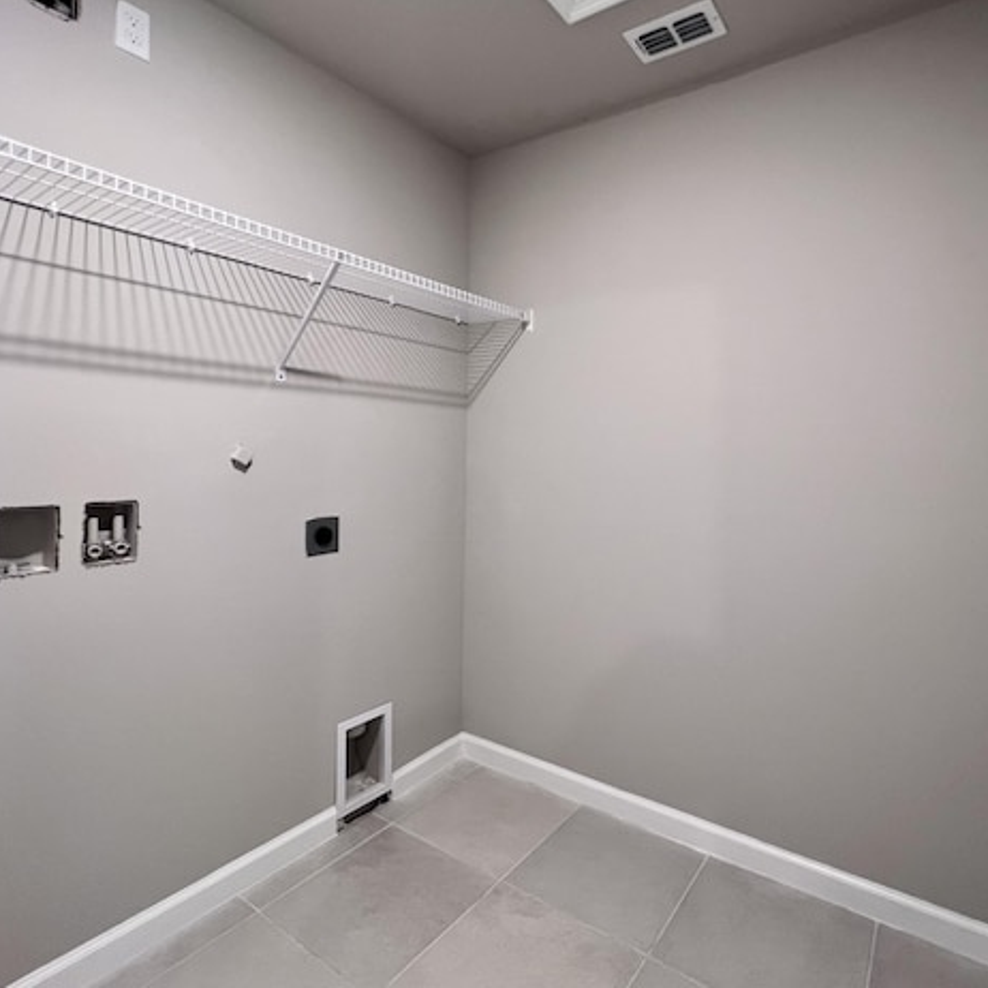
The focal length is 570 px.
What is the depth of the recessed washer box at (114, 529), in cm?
140.1
